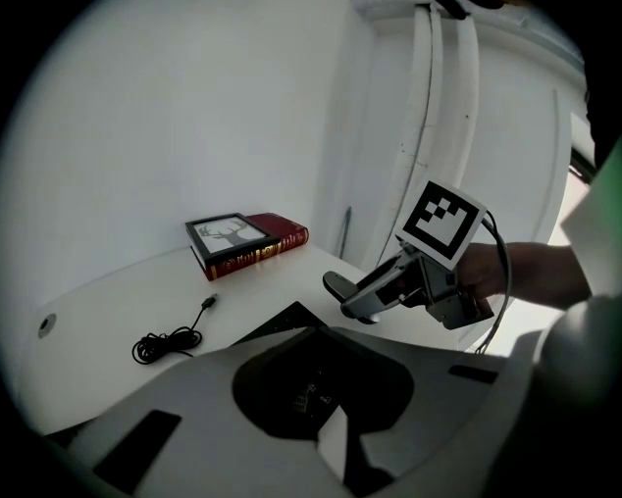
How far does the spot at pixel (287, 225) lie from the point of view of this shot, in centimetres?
The camera sees the spot at pixel (287, 225) at a depth of 40.4 centimetres.
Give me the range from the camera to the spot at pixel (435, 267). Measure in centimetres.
The spot at pixel (435, 267) lies at roughly 10.7 centimetres from the camera.
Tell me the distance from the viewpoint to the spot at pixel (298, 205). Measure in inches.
The spot at pixel (298, 205) appears at a camera distance of 22.8 inches.
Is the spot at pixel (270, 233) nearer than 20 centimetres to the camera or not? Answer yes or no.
No
